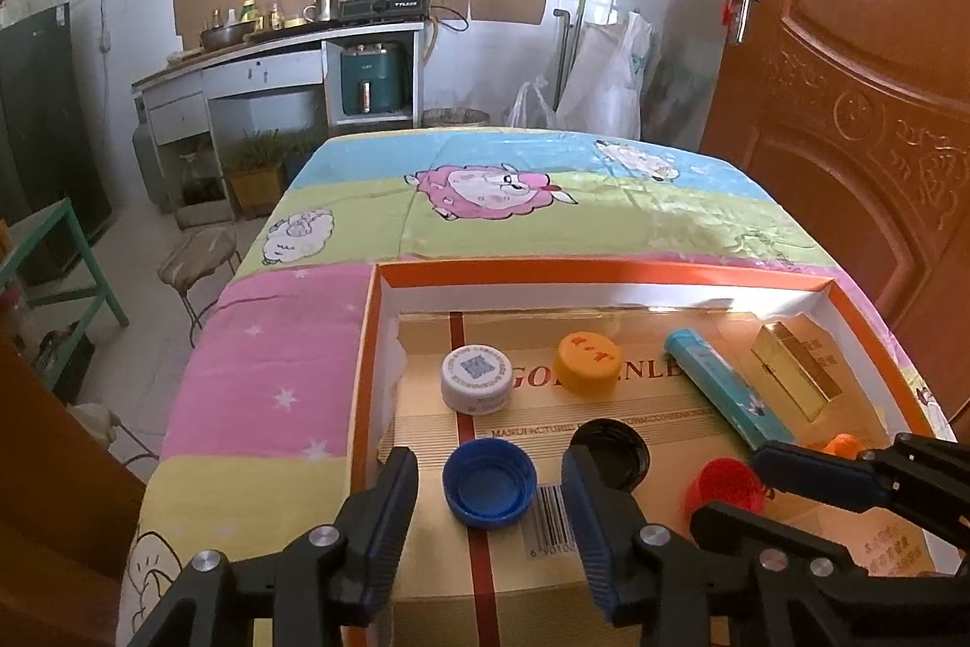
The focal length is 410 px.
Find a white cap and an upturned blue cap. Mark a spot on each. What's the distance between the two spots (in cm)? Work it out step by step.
White cap: pixel (477, 379), depth: about 16.1 cm
Upturned blue cap: pixel (491, 490), depth: about 13.3 cm
Gap across the image: about 3.6 cm
Depth gap = 16.1 - 13.3 = 2.8 cm
Straight-line distance = sqrt(gap across the image^2 + depth gap^2) = sqrt(3.6^2 + 2.8^2) = 4.6 cm
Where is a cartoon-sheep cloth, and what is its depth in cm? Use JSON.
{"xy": [497, 198], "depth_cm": 30.2}
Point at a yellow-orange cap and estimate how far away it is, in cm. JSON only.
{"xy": [589, 363], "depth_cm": 17.2}
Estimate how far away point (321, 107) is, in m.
1.347
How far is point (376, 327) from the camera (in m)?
0.168
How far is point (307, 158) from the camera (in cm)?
139.4
